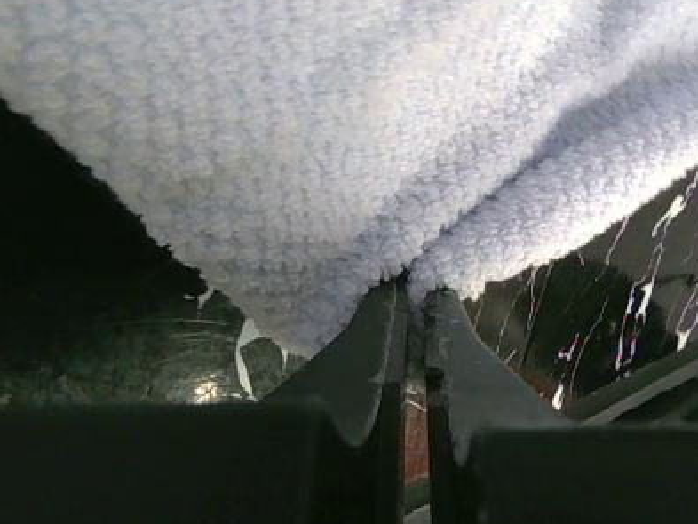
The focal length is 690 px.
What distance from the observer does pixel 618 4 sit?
5.80 inches

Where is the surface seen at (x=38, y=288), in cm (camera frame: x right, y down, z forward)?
(-4.8, 0.4, 11.3)

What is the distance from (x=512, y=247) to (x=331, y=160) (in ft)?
0.157

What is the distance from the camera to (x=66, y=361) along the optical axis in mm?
122

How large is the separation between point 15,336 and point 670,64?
0.144 meters

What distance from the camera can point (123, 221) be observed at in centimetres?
11.7

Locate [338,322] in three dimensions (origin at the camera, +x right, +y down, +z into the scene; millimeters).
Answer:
(-2, 11, 135)

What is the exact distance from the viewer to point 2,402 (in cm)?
11.8

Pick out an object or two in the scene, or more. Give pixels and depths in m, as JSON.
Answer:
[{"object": "pale towel", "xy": [301, 43], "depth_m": 0.103}]

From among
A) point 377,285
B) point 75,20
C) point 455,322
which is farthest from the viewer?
point 377,285

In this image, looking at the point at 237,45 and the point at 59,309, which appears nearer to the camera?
the point at 237,45

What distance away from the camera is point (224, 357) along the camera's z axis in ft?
0.474

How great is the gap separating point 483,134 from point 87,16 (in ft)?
0.268

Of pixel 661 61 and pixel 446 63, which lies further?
pixel 661 61

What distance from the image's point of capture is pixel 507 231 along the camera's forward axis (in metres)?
0.143

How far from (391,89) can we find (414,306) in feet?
0.128

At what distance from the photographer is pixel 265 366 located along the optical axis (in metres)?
0.153

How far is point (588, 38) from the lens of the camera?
0.147 meters
